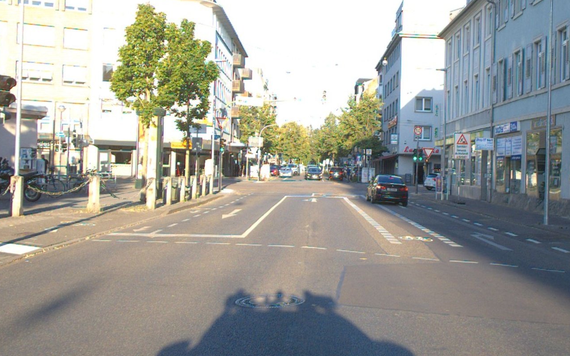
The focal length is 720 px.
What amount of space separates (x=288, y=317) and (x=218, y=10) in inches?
2641

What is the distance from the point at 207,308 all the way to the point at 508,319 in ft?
10.4

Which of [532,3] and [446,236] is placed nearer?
[446,236]

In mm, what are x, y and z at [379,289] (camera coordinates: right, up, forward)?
(1180, -1323, 8885)

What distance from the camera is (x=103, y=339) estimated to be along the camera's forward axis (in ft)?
21.1

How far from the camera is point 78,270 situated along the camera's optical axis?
10955 millimetres

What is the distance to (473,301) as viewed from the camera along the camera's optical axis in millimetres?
8269

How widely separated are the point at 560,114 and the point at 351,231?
13710mm

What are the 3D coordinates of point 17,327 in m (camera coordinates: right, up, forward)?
(-2.52, -1.35, 7.03)

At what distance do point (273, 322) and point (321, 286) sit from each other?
2.00 m

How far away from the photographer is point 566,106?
86.8ft

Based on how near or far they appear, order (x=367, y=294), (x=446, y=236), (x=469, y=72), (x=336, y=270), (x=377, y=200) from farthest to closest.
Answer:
1. (x=469, y=72)
2. (x=377, y=200)
3. (x=446, y=236)
4. (x=336, y=270)
5. (x=367, y=294)

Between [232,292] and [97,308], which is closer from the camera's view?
[97,308]

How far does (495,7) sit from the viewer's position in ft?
122

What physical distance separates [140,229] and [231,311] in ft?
37.3

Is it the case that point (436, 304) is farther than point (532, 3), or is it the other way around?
point (532, 3)

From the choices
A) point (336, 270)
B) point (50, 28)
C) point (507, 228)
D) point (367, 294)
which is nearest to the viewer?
point (367, 294)

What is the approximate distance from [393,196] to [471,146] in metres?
4.66

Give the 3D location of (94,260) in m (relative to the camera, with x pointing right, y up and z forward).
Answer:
(-3.07, -1.28, 11.93)

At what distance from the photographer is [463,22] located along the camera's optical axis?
149 feet

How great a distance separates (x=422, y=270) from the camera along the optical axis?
10.7 meters

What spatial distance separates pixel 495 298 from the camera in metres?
8.48

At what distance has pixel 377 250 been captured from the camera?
13.6 metres
